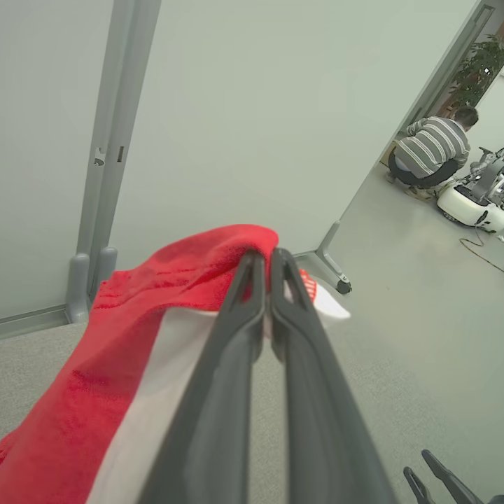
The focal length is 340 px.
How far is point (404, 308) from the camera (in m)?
1.473
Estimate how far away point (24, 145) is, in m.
0.533
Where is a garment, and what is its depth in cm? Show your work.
Pixel: (435, 142)
Edges: (424, 118), (436, 169)
Size in the image = √((436 − 424)² + (169 − 118)²) = 52 px
Physical size ≈ 39.8 cm
Distance = focal length × physical size ÷ size in the image = 340 × 39.8 ÷ 52 = 260.2 cm
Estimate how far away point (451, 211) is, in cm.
258.6
